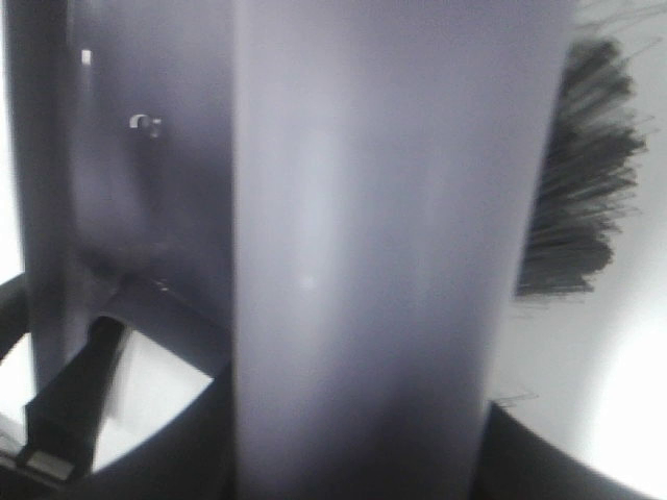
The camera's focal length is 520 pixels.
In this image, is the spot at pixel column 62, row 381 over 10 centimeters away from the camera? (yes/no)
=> Yes.
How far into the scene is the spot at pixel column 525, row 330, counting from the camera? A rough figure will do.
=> Approximately 14 centimeters.
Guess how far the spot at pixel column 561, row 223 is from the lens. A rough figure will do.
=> Approximately 12 centimeters.
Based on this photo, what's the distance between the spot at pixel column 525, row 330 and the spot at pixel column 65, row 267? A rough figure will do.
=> Approximately 16 centimeters.
